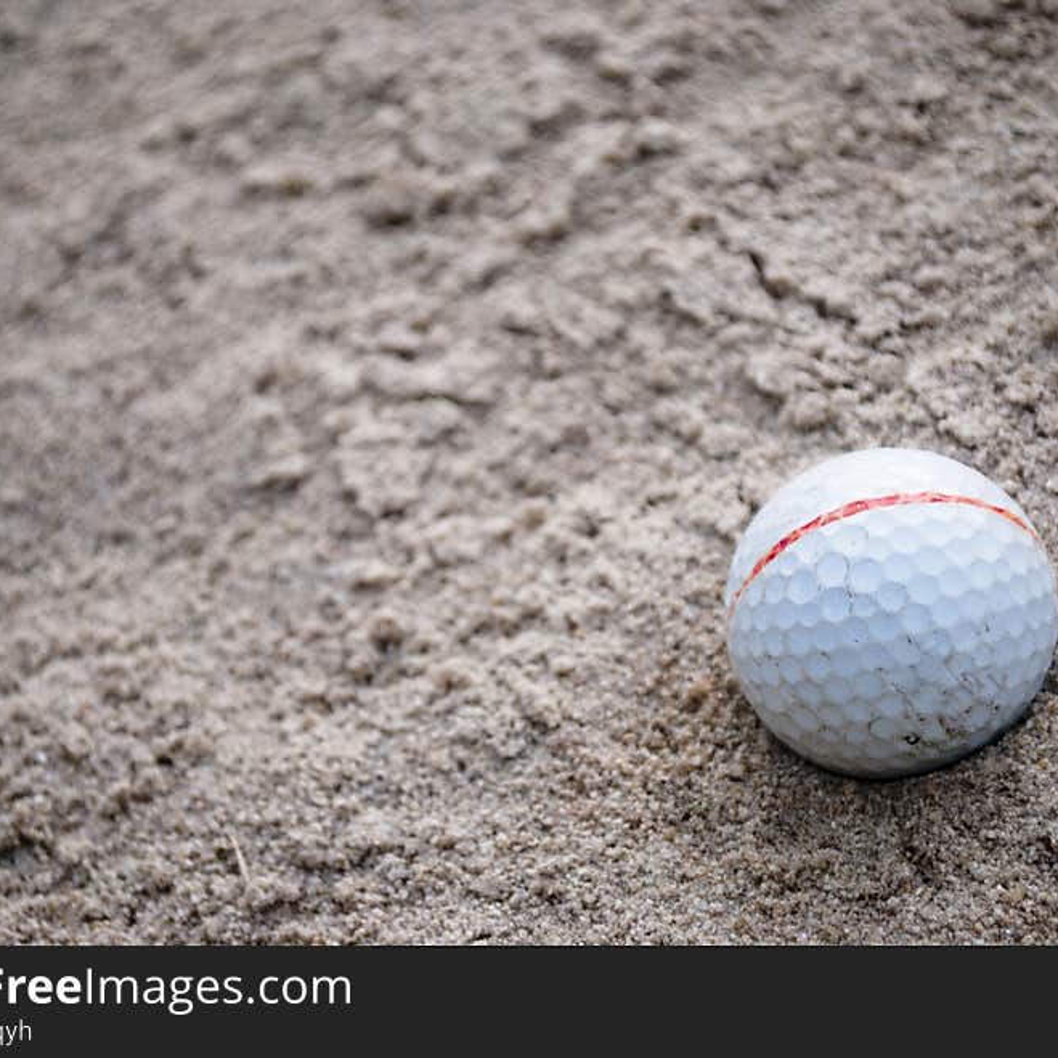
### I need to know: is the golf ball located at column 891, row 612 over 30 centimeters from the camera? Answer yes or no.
no

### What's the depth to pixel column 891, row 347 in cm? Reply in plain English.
About 29.1 centimeters.

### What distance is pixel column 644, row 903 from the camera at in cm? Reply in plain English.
Approximately 25.7 centimeters.

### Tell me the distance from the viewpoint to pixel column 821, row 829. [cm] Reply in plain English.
I'd estimate 25.6 centimeters.

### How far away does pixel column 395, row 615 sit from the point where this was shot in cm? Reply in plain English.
Estimated at 28.9 centimeters.

